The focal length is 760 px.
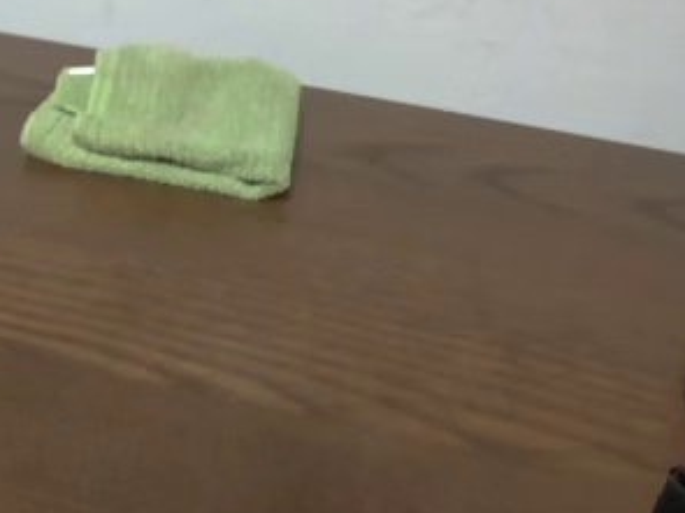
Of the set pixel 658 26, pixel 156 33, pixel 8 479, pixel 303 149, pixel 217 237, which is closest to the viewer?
pixel 8 479

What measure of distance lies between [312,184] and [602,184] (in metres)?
0.213

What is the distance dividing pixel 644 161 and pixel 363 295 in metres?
0.307

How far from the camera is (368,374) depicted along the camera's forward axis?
1.159ft

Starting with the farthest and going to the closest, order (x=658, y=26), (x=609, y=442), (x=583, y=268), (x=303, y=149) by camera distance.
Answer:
(x=658, y=26) → (x=303, y=149) → (x=583, y=268) → (x=609, y=442)

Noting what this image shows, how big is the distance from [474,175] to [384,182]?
0.233 ft

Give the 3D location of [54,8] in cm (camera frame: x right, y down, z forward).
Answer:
(-24.4, -21.0, 61.7)

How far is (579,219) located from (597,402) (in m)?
0.171

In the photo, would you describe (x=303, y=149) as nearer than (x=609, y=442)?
No

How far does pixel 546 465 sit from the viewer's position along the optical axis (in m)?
0.326

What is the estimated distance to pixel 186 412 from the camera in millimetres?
318

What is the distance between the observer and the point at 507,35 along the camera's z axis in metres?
0.596

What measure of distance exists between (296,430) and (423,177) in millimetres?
248

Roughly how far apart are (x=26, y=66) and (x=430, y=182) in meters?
0.330

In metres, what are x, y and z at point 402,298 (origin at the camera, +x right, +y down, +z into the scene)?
(0.031, 0.022, 0.404)

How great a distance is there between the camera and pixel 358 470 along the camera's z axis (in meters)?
0.307

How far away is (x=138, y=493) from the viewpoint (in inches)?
11.08

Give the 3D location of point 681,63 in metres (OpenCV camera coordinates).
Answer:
(0.263, -0.150, 0.595)

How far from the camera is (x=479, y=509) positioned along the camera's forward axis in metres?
0.301

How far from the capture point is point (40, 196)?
0.432m

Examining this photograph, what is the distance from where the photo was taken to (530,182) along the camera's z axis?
0.534m

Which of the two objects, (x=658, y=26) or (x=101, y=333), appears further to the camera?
(x=658, y=26)

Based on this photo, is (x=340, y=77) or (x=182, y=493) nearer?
(x=182, y=493)
